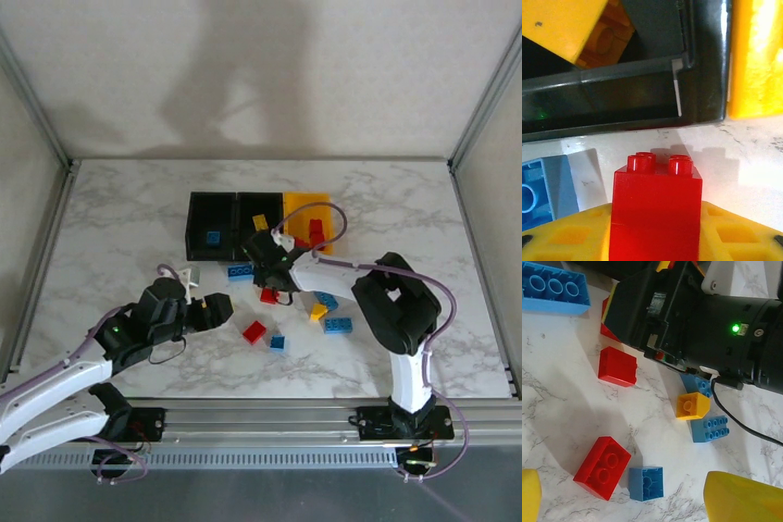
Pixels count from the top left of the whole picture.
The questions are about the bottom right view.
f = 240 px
Which ways, and how much each, should the gripper shift so its fingertips land on the small blue brick at pixel (645,483)?

1.0 inches to the right, 4.9 inches down, 4.6 inches forward

How far left or right of the fingertips is the loose red brick at pixel (602,467)?

0.7 inches to the left

